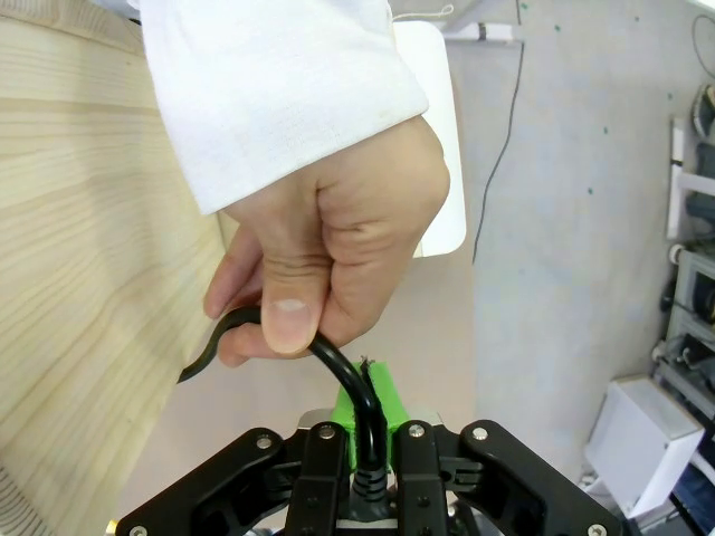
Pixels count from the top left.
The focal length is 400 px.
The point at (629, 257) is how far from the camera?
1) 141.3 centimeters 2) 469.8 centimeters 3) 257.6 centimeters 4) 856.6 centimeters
1)
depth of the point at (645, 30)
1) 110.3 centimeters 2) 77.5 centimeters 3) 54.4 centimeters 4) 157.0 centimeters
1)
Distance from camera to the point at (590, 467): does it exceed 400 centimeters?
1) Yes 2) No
2)
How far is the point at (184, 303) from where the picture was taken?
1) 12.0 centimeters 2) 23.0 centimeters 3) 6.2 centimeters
2)
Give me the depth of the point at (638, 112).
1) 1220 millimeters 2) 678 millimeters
1)
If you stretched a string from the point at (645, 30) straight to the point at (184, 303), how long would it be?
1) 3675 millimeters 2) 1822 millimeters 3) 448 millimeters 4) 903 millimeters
2)
